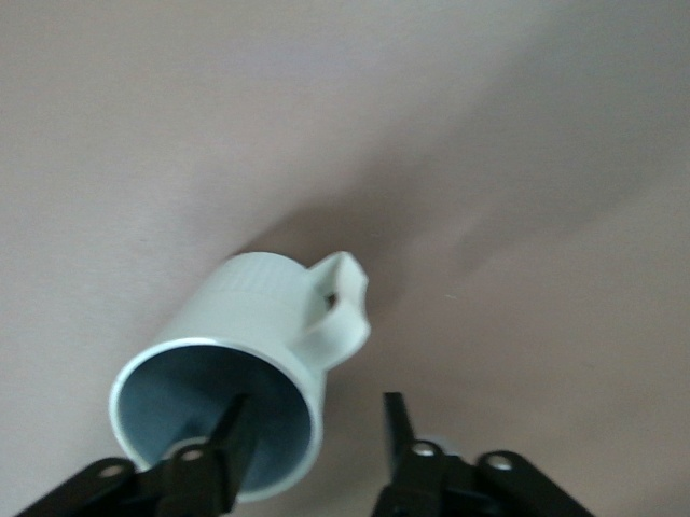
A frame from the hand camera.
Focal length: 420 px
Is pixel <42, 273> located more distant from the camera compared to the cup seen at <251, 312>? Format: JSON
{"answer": true}
